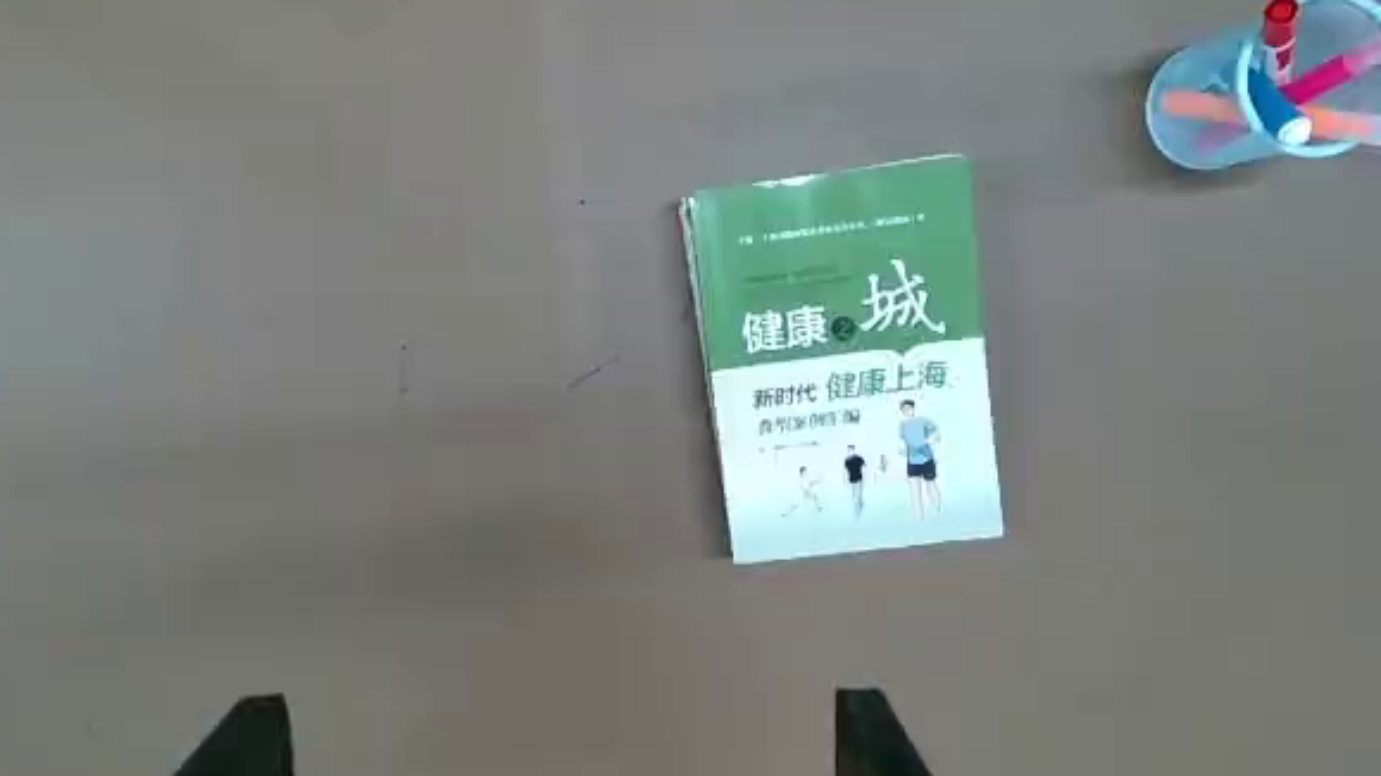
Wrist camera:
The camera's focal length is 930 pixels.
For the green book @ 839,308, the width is 17.4cm.
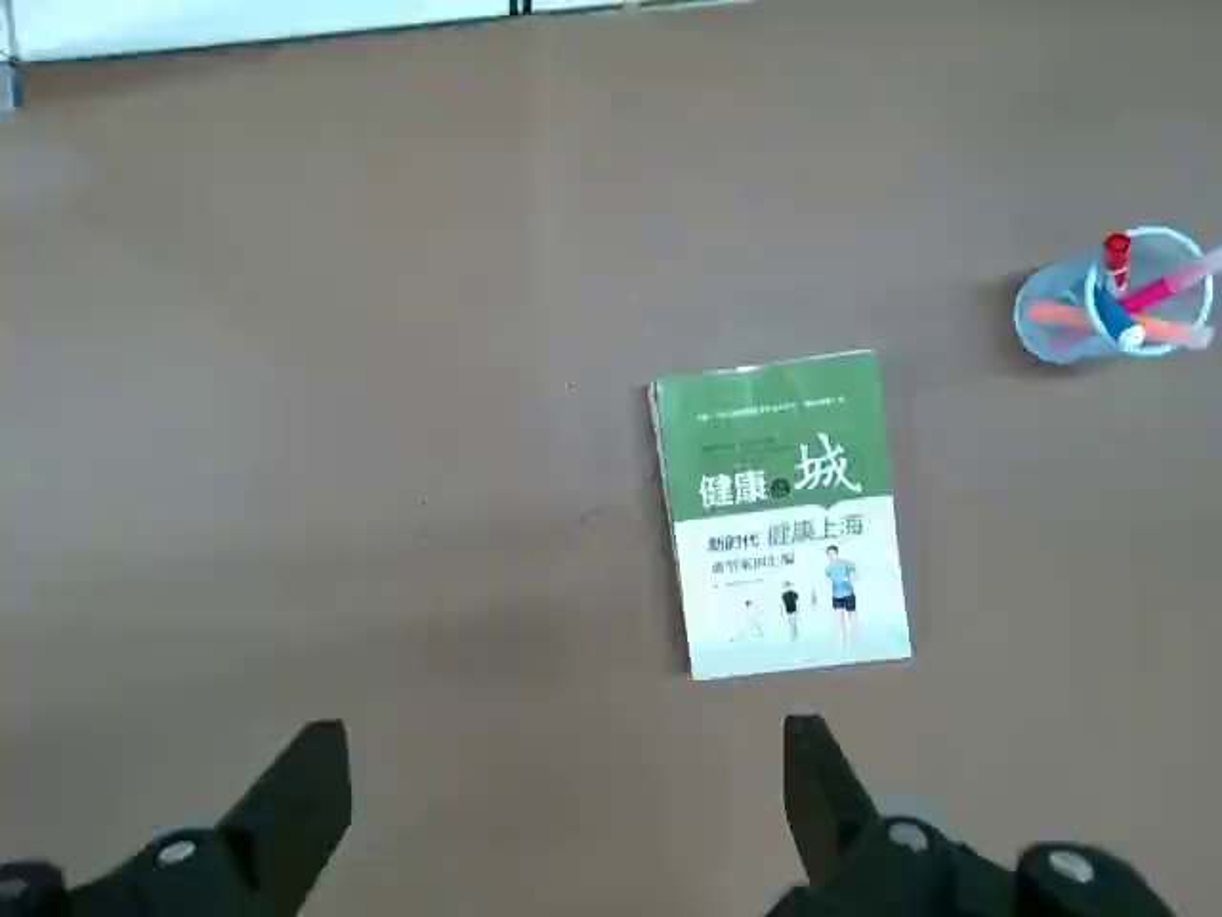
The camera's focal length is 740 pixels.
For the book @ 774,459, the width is 17.2cm.
